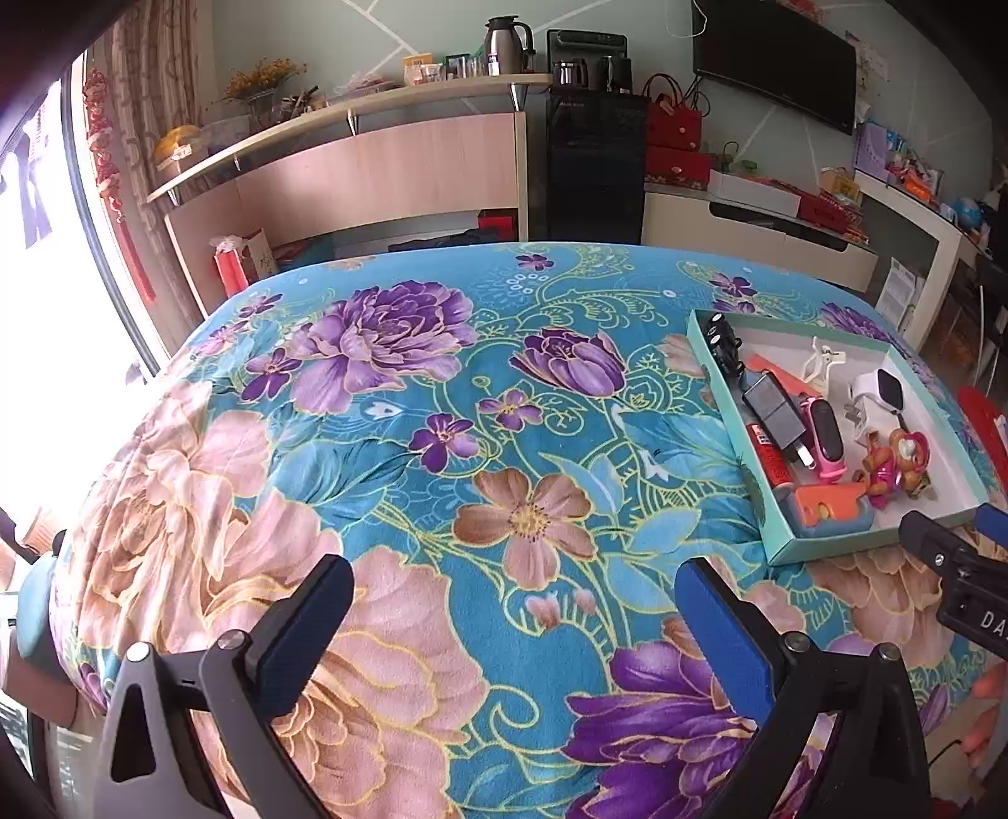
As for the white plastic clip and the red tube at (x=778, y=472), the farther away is the white plastic clip.
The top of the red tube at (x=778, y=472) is 0.9 in above the bed.
